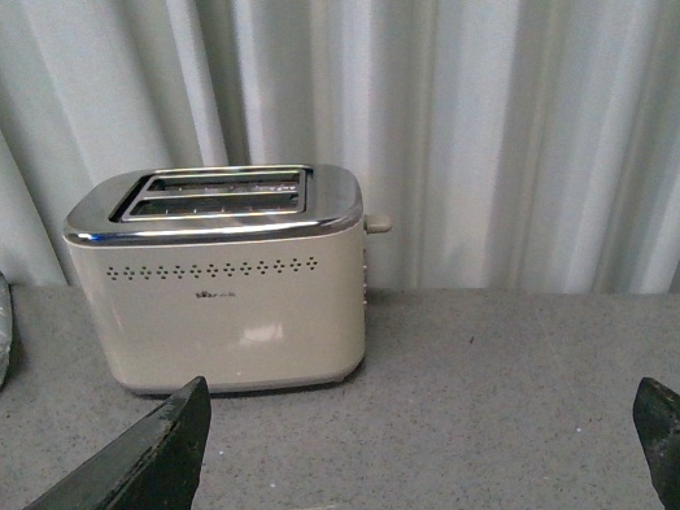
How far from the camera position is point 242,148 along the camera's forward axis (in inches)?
24.89

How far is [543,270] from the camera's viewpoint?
0.675m

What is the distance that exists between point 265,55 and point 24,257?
16.07 inches

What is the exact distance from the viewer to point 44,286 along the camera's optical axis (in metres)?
0.704

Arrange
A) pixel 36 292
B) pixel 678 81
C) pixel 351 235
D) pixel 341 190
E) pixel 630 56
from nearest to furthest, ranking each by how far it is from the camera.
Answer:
pixel 351 235
pixel 341 190
pixel 630 56
pixel 678 81
pixel 36 292

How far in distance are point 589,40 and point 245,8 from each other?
0.356m

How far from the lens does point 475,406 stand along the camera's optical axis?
0.474 m

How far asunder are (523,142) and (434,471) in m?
0.383

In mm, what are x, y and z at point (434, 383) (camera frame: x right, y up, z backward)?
(94, -128, -506)

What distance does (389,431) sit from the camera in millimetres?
454

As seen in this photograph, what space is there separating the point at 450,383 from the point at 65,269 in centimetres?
53.6

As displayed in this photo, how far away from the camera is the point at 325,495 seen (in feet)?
1.310

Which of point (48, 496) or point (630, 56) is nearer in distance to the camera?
point (48, 496)

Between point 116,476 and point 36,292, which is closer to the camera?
point 116,476

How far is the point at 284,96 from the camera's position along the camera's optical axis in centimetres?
59.2

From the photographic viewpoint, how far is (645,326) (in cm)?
57.5

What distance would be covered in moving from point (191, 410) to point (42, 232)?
0.695 meters

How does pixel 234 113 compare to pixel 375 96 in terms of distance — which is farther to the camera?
pixel 234 113

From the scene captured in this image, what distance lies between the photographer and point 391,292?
0.663 meters

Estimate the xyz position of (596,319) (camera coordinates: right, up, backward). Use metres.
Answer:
(0.303, -0.077, -0.590)

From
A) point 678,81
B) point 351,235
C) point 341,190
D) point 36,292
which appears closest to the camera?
point 351,235

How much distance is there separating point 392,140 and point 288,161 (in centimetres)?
12.6

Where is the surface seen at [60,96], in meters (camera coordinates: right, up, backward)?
(-0.305, 0.173, -0.585)
